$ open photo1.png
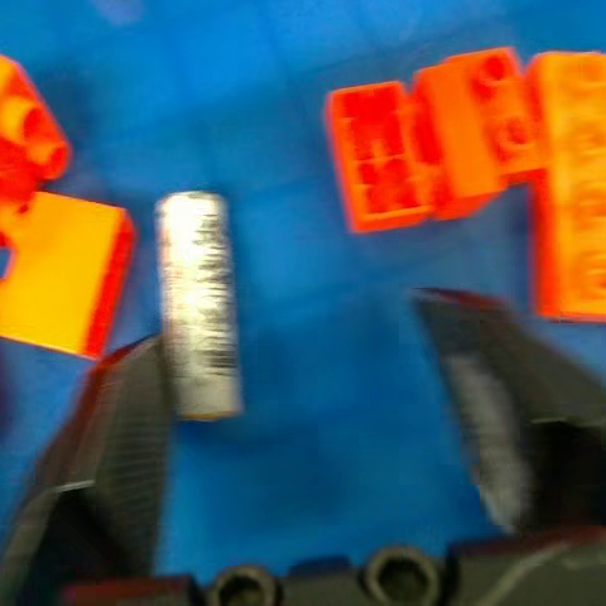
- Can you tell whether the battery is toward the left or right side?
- Left
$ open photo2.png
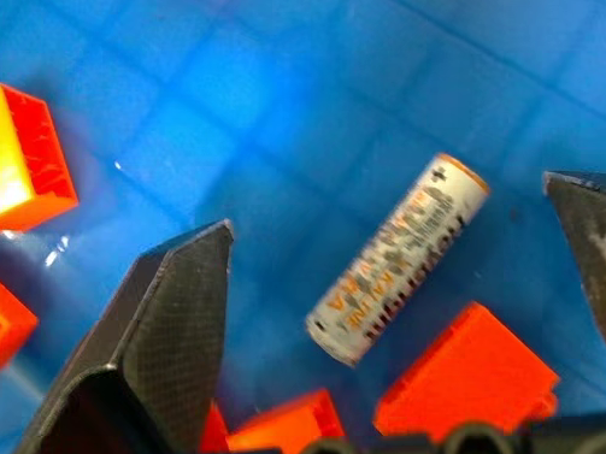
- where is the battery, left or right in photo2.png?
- Right
